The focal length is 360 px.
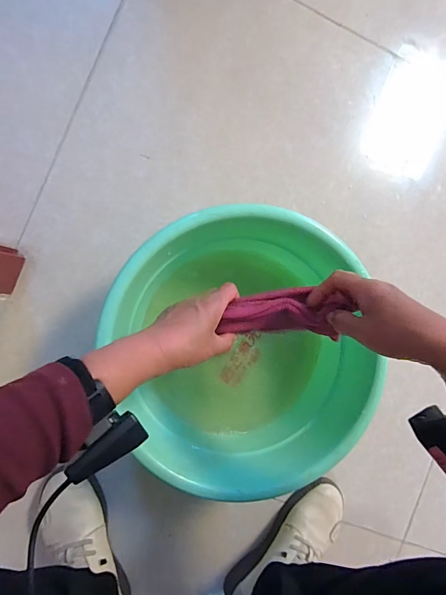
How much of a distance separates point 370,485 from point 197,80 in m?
0.758

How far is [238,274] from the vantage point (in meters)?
0.596

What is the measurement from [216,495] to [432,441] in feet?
0.877

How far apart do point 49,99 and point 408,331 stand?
1.948 feet

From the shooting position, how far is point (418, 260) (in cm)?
66.2

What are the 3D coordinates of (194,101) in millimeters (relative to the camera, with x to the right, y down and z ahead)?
(-46, -321, 595)

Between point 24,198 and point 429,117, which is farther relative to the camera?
point 429,117

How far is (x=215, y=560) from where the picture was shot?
0.625 meters

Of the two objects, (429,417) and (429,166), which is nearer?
(429,417)

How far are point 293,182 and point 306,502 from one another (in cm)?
53.6

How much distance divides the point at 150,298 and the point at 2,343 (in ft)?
0.786

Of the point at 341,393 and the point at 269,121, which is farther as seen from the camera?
the point at 269,121

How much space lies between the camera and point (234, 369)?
1.960 ft

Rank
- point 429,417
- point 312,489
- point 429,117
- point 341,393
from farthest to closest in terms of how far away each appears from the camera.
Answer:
point 429,117 → point 312,489 → point 341,393 → point 429,417

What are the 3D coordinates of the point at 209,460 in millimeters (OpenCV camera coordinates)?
(-18, 224, 502)

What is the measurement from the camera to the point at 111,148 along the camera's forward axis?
1.880ft

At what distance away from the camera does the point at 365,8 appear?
64.9 cm

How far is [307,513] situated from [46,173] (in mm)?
682

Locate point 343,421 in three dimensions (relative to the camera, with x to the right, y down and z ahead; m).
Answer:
(0.165, 0.171, 0.501)

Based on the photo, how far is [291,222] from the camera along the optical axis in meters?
0.467

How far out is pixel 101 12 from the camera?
56.7 centimetres

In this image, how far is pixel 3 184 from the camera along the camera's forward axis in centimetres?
55.7

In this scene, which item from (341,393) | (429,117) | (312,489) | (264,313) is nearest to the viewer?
(264,313)
